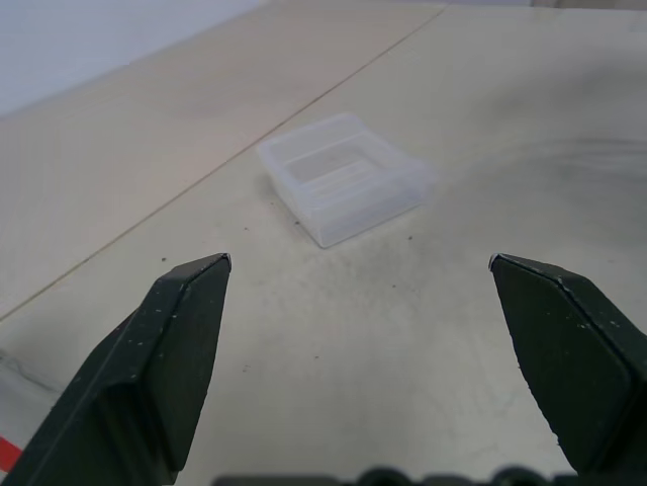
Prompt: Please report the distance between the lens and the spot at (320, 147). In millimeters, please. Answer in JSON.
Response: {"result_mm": 343}

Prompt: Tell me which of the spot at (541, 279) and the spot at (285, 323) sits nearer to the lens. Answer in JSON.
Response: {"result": "spot at (541, 279)"}

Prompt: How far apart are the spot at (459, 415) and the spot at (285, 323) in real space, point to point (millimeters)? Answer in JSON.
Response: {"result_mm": 103}

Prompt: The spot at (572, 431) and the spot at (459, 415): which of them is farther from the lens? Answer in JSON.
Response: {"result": "spot at (459, 415)"}

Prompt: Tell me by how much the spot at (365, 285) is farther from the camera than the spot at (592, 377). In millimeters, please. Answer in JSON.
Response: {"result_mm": 179}

